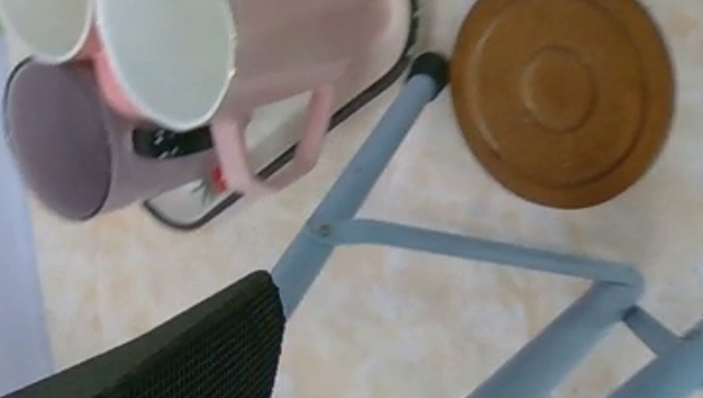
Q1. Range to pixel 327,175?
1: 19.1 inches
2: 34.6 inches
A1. 1

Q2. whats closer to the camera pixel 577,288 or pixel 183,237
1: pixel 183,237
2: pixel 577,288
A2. 2

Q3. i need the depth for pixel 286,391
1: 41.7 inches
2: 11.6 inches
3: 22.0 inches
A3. 3

